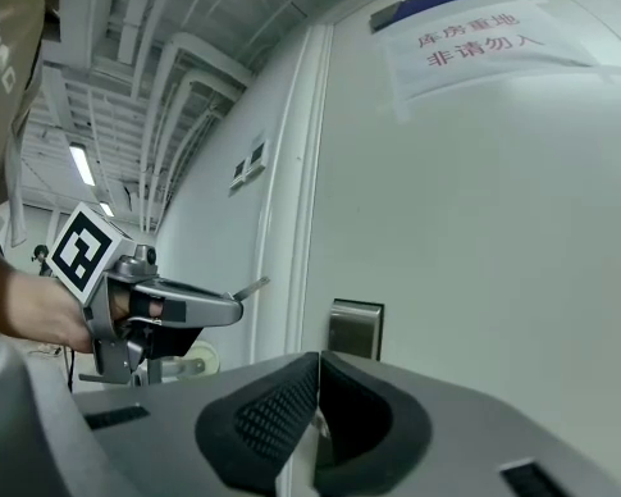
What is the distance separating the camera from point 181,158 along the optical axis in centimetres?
180.5

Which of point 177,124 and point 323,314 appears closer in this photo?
point 323,314

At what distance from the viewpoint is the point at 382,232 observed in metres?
0.222

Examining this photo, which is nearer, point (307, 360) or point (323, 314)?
point (307, 360)

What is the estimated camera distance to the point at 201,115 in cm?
110.3

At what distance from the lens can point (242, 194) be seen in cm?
54.1

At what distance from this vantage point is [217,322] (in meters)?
0.173

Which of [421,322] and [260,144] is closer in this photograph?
[421,322]

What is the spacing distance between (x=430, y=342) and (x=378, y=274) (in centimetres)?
9.3

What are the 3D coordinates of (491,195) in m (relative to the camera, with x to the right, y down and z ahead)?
(0.175, -0.054, 0.142)

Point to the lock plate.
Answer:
(355,325)

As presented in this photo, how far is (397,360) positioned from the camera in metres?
0.176

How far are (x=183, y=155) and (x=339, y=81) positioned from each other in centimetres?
211.3

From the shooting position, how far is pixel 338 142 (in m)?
0.308

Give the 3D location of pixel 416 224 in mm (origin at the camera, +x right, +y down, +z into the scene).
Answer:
(116, -27, 194)

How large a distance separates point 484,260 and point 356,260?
142mm

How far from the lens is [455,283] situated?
0.508ft

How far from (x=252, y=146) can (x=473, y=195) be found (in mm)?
605

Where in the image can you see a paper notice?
(467, 39)
